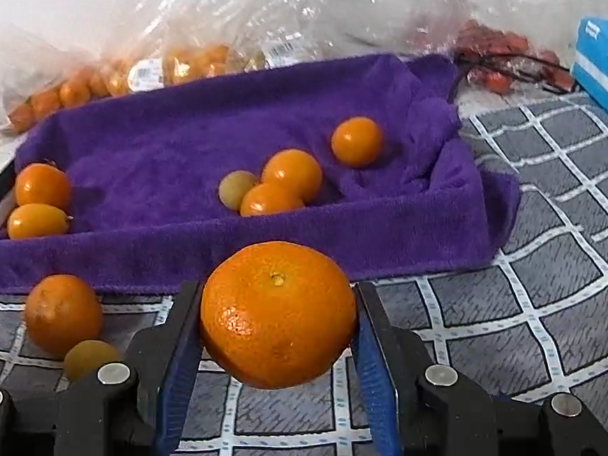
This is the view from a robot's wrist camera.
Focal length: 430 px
> If this photo were flipped top to bottom, would the yellow-green fruit at (89, 355) appear to the left or right of the large orange at (278, 314)?
Left
> Which would be the incorrect pick if the instruction was 'take the one on the right in this view', the large orange at (278, 314) or the yellow-green fruit at (89, 355)?
The yellow-green fruit
> If the yellow-green fruit at (89, 355) and the large orange at (278, 314) swapped places, would the yellow-green fruit at (89, 355) look smaller to the camera afterward?
No
